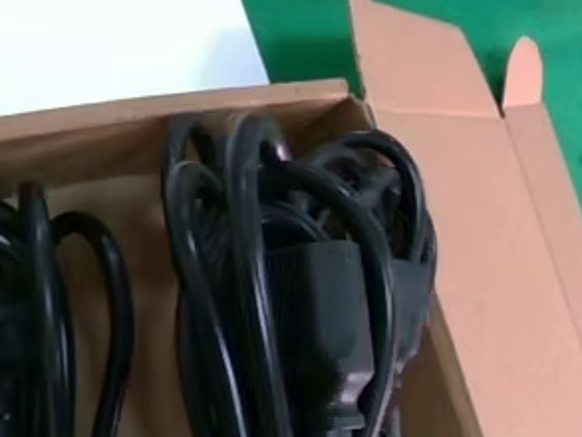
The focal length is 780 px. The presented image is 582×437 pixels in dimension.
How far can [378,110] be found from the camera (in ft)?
0.948

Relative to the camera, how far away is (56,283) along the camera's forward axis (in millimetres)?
210

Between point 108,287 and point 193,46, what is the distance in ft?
0.381

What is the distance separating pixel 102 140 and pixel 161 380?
0.081 meters

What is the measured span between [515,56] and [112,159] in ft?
0.888

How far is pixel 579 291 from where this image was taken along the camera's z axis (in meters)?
0.427

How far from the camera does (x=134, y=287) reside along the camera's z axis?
0.254 meters

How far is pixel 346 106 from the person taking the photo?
280 mm

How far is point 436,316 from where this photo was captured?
27.3 cm

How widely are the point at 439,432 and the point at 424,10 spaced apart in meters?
0.235

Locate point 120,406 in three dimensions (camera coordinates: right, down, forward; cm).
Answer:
(-5.2, 5.7, 23.1)

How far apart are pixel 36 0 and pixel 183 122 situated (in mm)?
87

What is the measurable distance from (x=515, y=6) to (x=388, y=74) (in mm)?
198

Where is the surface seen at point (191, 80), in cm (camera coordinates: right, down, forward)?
(-3.9, -5.3, 30.6)

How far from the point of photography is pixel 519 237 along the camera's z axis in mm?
392

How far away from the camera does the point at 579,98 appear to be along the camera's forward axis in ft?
1.600

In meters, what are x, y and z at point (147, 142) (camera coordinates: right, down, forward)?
(-0.044, -0.023, 0.242)

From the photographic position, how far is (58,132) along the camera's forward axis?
20.4cm
